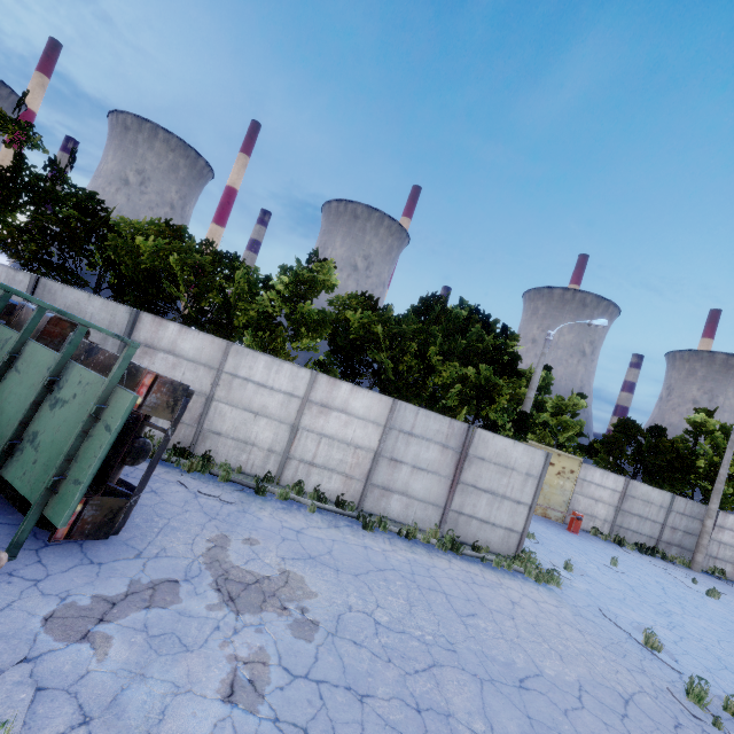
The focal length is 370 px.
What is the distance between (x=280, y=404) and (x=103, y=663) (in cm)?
771

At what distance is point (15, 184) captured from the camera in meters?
14.3

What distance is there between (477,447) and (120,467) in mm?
9816

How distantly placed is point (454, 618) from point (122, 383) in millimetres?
7666

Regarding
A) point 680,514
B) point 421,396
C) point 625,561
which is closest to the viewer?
point 421,396

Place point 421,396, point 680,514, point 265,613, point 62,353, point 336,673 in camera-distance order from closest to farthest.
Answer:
point 336,673
point 265,613
point 62,353
point 421,396
point 680,514

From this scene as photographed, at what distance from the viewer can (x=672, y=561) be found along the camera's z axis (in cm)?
2102

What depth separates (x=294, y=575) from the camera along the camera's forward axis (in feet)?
23.0

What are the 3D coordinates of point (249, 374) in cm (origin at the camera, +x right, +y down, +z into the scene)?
(-365, 23, 1140)

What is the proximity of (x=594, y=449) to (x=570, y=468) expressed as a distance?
312 inches

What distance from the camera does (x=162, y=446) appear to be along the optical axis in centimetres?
610

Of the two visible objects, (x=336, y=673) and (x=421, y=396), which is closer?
(x=336, y=673)

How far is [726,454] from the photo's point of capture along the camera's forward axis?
2136 cm

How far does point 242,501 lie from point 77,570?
4.30 m

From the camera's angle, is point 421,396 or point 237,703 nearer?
point 237,703

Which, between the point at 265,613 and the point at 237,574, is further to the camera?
the point at 237,574

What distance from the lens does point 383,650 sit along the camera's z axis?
5801 mm

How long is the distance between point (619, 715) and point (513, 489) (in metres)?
6.26

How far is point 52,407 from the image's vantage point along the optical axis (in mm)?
5930

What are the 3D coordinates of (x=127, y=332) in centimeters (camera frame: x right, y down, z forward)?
(-716, -105, 1098)

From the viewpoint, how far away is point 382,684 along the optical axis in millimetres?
5137

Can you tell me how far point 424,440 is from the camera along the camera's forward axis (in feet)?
39.8

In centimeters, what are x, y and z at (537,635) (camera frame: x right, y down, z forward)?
(365, 577, 787)
